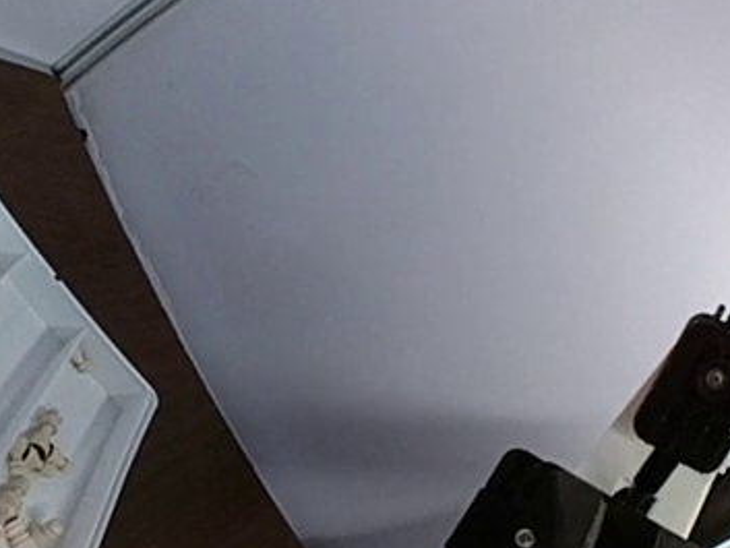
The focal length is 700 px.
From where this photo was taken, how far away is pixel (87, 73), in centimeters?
The depth is 85 cm.
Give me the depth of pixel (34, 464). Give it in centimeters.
That's 45 cm.
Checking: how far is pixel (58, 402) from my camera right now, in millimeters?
Roughly 523 mm from the viewpoint.
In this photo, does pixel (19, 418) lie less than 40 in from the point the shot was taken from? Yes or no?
yes
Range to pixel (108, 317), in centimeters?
Approximately 66 cm.
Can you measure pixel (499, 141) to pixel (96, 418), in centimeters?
About 50 cm, straight-line.
